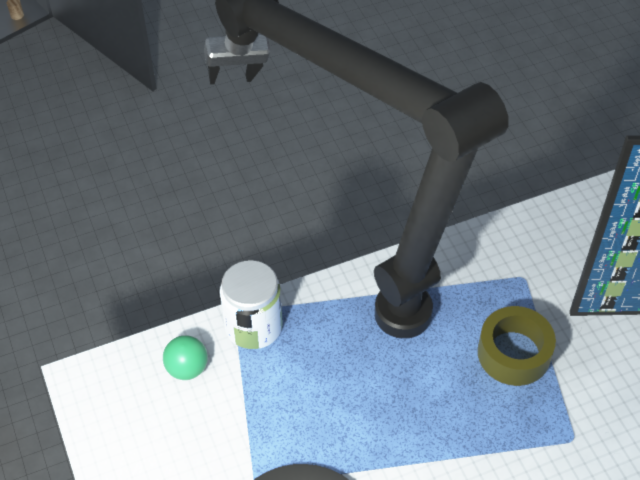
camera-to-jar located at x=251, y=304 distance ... 160 cm
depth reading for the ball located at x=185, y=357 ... 162 cm
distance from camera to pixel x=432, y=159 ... 134 cm
